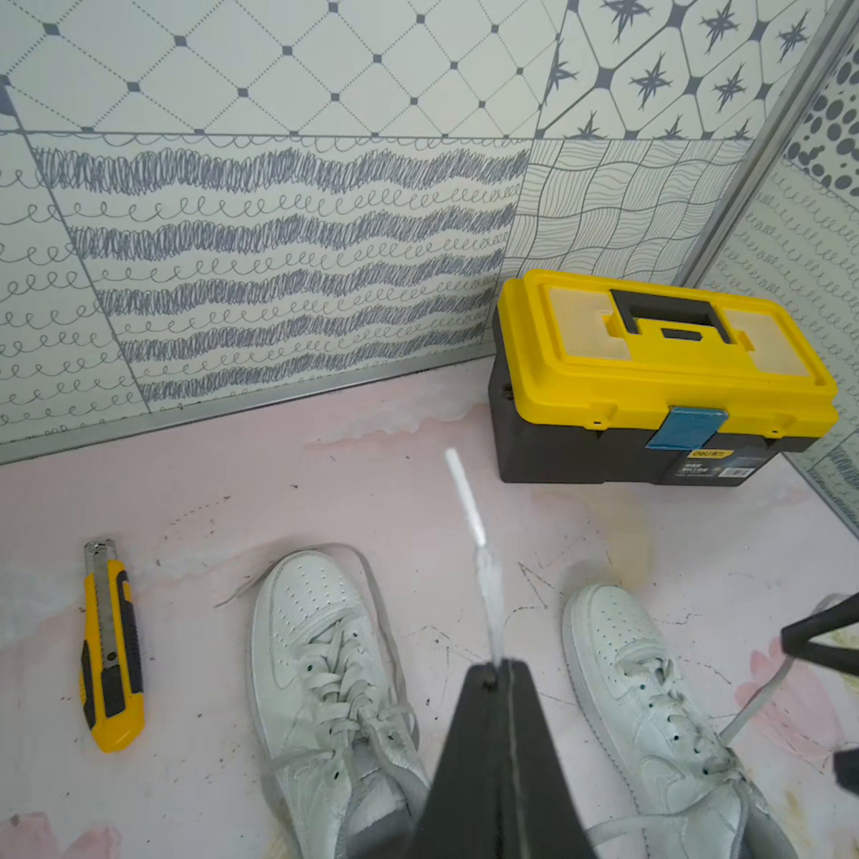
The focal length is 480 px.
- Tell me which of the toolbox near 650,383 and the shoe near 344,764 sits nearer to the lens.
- The shoe.
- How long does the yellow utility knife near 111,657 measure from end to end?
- Roughly 156 millimeters.
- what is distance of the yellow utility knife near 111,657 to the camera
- Roughly 362 millimeters.
